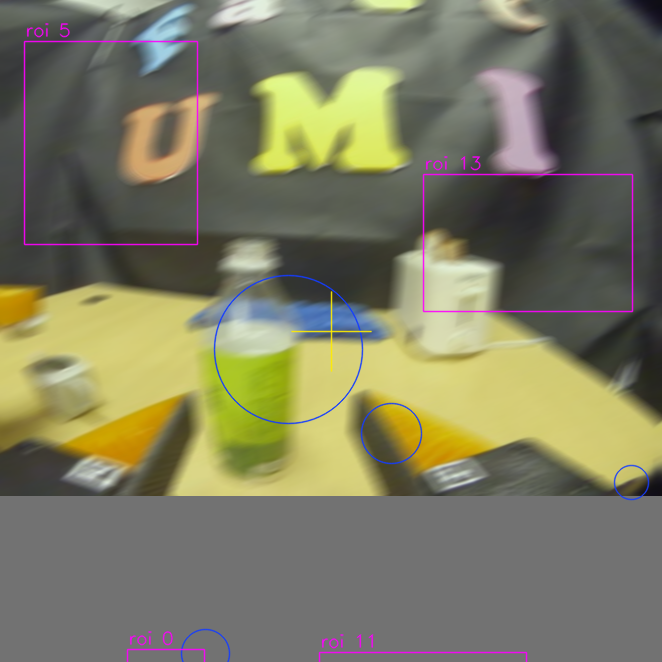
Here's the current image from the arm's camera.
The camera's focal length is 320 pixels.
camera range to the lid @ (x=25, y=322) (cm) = 15
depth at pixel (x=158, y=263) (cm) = 81
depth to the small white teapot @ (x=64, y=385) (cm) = 18
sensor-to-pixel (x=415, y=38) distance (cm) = 67
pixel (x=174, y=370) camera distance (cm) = 36
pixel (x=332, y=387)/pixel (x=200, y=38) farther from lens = pixel (x=200, y=38)
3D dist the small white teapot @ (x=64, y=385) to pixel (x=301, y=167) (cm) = 68
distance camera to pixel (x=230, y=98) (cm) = 77
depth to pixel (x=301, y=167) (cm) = 73
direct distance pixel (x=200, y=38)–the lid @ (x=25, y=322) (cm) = 114
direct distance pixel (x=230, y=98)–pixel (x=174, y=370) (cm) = 80
